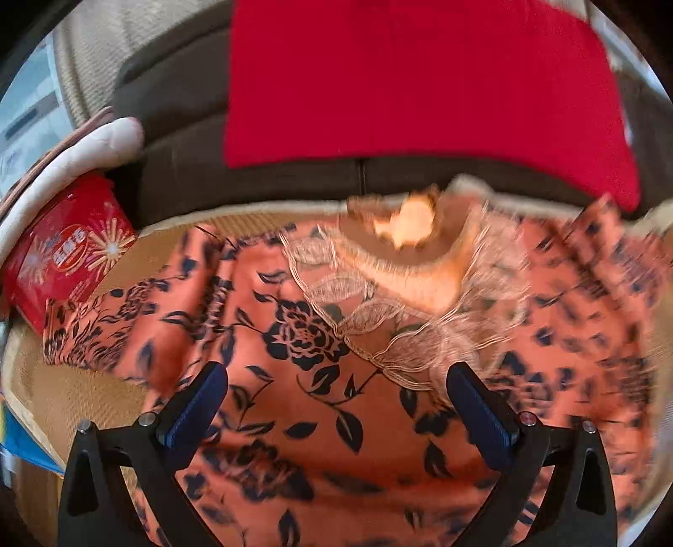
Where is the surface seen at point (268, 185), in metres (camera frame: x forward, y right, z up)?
(0.398, -0.112, 0.169)

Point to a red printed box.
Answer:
[67,252]

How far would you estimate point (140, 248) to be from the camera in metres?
0.392

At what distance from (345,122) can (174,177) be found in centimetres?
33.2

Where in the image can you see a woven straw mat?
[76,395]

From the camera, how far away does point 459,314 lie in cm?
19.4

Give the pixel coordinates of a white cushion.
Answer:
[83, 147]

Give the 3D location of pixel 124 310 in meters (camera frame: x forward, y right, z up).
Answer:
(0.279, -0.303, -0.033)

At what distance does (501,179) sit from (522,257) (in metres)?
0.228

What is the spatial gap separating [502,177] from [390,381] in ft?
1.236

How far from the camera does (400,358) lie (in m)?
0.186

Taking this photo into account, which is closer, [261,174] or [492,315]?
[492,315]

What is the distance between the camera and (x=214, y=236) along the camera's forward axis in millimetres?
251

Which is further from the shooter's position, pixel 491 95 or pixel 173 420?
pixel 491 95

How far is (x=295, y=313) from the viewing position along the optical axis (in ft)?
0.729

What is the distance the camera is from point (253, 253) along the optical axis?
26.6 cm

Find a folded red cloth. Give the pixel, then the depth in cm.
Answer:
(420, 84), 27.7 cm

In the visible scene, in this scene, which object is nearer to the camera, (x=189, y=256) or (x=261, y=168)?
(x=189, y=256)

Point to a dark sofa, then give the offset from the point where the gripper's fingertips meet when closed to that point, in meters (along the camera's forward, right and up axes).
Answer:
(177, 139), offset (0.240, -0.306, 0.321)

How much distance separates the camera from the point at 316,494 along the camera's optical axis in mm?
118

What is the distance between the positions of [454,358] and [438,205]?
0.186 meters

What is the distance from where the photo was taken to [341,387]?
176mm
